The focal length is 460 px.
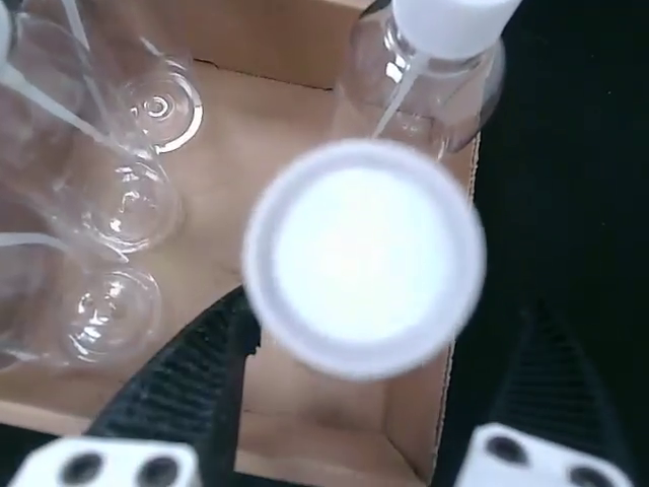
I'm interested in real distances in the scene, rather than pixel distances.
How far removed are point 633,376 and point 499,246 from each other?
0.070m

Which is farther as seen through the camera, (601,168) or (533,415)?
(601,168)

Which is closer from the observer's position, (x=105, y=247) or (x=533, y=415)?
(x=533, y=415)

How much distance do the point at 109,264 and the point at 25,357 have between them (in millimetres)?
44

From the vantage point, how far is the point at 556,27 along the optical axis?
0.215 m

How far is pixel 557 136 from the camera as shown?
0.660ft

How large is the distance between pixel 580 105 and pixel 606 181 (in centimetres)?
3.7

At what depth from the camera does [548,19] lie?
216 millimetres

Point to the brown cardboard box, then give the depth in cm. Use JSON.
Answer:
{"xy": [274, 46], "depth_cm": 18.1}

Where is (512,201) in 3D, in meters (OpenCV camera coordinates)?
(0.081, -0.016, 0.193)

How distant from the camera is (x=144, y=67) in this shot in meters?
0.197

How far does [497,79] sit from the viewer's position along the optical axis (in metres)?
0.111

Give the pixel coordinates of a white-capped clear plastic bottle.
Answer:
[363, 254]

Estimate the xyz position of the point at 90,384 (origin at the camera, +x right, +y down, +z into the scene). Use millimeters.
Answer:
(-78, 49, 157)

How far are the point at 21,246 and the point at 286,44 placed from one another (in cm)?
12.5

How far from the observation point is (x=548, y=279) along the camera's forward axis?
185 mm

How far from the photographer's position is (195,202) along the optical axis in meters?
0.189

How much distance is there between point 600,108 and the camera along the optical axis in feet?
0.673

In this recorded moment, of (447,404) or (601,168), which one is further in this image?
(601,168)
